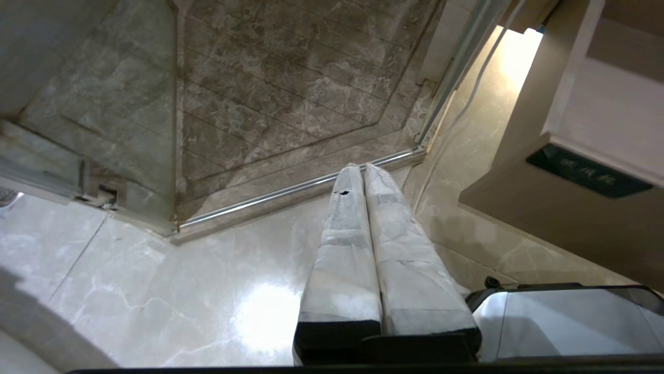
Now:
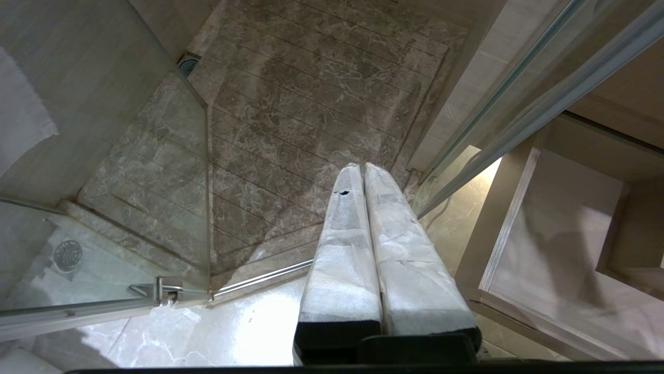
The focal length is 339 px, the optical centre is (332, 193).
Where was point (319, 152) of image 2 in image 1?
[312, 64]
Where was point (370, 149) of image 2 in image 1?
[373, 61]
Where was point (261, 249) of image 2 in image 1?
[241, 176]
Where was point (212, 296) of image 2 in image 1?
[178, 227]
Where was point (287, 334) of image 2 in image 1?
[271, 276]
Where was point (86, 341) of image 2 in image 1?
[22, 286]
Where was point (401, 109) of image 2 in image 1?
[409, 17]
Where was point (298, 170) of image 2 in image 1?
[286, 84]
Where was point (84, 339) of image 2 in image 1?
[19, 285]
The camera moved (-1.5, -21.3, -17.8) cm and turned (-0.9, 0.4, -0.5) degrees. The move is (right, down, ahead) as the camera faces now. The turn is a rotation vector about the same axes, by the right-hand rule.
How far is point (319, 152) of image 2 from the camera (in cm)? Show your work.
Match in image 1: (312, 64)
Lens distortion: small
Corrected for the turn = (312, 64) rotated by (0.9, -0.4, 0.5) degrees = (311, 58)
Shift in y = 58 - 152 = -94 px
Pixels from centre = 58 - 193 = -135 px
Depth = (focal length * move down - pixels from centre * move ahead) / shift = (339 * (-21.3) - (-135) * (-17.8)) / (-94) = (-7220.7 - 2403) / (-94) = -9623.7 / (-94) = 102.4 cm
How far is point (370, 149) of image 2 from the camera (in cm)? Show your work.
Match in image 1: (373, 61)
Lens distortion: small
Corrected for the turn = (373, 61) rotated by (0.9, -0.4, 0.5) degrees = (372, 55)
Shift in y = 55 - 149 = -94 px
Pixels from centre = 55 - 193 = -138 px
Depth = (focal length * move down - pixels from centre * move ahead) / shift = (339 * (-21.3) - (-138) * (-17.8)) / (-94) = (-7220.7 - 2456.4) / (-94) = -9677.1 / (-94) = 102.9 cm
